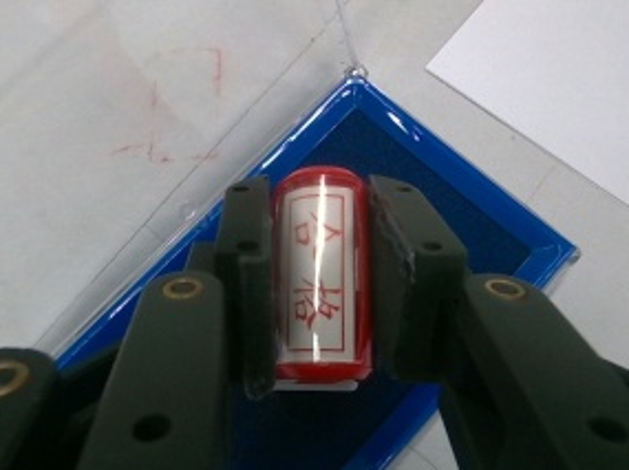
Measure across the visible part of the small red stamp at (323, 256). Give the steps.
Real span ≈ 5.0 cm
Edge pixels: (323, 166), (323, 389)
Span in pixels = 389 - 166 = 223 px
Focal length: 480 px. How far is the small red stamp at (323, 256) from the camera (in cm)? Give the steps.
Distance from the camera = focal length · real span / span in pixels = 480 · 5.0 / 223 = 10.8 cm
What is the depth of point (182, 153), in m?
0.162
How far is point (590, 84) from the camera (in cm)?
16.0
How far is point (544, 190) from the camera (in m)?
0.152
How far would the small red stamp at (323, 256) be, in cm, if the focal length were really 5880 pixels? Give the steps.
Distance from the camera = focal length · real span / span in pixels = 5880 · 5.0 / 223 = 131.8 cm
